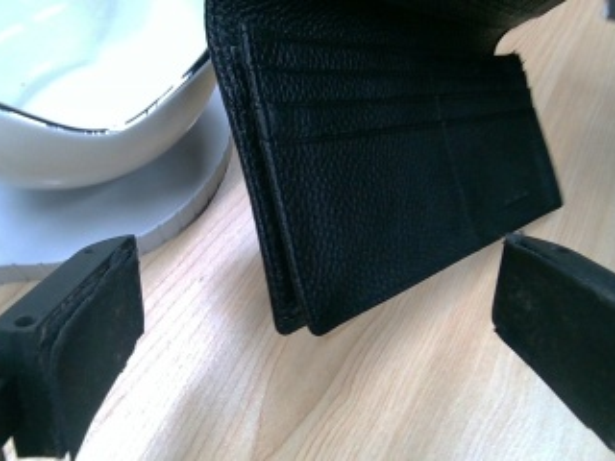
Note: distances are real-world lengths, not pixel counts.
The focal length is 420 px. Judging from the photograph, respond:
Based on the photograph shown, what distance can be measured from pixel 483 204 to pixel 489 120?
0.143 ft

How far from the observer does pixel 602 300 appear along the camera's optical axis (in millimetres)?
69

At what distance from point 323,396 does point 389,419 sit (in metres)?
0.028

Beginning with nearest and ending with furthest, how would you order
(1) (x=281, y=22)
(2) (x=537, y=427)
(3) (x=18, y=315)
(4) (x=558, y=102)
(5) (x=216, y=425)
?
(3) (x=18, y=315) < (1) (x=281, y=22) < (5) (x=216, y=425) < (2) (x=537, y=427) < (4) (x=558, y=102)

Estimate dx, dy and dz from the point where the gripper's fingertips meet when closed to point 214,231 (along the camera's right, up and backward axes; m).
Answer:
(-0.045, 0.007, -0.082)

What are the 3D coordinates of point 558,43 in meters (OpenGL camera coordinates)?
(0.183, 0.138, -0.320)

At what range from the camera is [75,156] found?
13.0 centimetres

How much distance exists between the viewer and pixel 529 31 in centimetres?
32.1

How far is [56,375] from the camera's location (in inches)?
2.44

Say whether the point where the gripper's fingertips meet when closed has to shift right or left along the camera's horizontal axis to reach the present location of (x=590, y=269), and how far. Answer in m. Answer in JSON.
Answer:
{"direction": "right", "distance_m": 0.049}

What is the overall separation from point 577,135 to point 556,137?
1.6 cm

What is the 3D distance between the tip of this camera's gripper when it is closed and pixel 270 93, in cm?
5.5

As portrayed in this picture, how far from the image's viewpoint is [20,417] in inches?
2.39

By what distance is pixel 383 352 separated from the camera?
184 mm

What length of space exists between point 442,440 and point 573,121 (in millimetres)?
222

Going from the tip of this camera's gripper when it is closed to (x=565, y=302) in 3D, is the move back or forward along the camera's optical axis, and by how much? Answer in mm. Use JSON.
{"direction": "back", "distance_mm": 38}

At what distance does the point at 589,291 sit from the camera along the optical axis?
0.236ft

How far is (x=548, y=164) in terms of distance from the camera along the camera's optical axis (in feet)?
0.793

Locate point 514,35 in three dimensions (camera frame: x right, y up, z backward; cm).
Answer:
(14.9, 14.2, -31.5)

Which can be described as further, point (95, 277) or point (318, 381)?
point (318, 381)

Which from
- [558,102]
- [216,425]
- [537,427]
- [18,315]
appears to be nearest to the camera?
[18,315]

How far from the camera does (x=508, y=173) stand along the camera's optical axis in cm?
21.7

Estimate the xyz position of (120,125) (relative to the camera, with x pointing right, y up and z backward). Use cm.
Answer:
(-6.2, 3.4, -13.2)

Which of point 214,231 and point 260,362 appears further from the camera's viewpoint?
point 214,231

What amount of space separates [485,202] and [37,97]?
222 millimetres

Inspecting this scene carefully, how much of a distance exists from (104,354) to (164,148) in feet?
0.335
